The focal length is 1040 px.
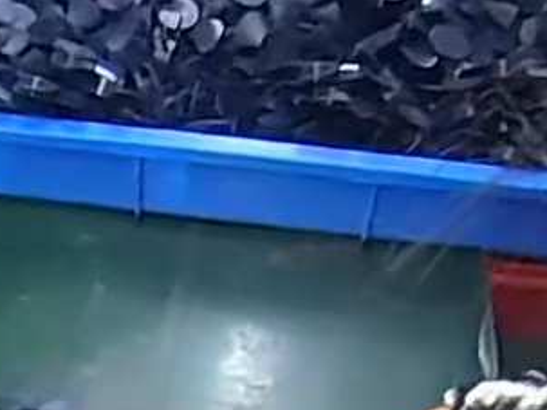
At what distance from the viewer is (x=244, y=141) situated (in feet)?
2.23

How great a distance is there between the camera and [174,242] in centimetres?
72.5

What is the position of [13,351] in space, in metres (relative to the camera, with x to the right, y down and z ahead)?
(-0.160, 0.090, 0.630)

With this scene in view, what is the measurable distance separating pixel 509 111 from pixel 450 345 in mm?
164

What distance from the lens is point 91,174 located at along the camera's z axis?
704 millimetres

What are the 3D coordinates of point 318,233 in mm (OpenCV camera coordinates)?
(31, 20, 734)

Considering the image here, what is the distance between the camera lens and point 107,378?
628 millimetres

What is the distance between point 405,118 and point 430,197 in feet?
0.18

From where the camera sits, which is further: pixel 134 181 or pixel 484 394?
pixel 134 181

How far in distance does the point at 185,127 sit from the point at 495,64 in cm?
22.3

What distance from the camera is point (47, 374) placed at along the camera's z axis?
0.61m

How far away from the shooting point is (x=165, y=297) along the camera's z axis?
699 millimetres

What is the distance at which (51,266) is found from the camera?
68.8cm

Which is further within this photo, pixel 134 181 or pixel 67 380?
pixel 134 181

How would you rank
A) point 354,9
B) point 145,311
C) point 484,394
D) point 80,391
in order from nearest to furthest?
point 484,394
point 80,391
point 145,311
point 354,9

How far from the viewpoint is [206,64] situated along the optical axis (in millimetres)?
755

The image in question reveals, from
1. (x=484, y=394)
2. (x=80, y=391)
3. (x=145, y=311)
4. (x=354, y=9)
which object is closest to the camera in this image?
(x=484, y=394)

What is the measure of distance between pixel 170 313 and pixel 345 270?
12.8 cm

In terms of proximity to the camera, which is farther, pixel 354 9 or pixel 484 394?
pixel 354 9

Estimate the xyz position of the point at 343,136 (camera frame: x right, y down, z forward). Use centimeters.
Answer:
(4.6, -4.5, 69.3)

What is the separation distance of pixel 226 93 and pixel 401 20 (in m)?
0.14

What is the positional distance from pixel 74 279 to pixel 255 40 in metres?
0.23

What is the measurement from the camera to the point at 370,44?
2.375 feet
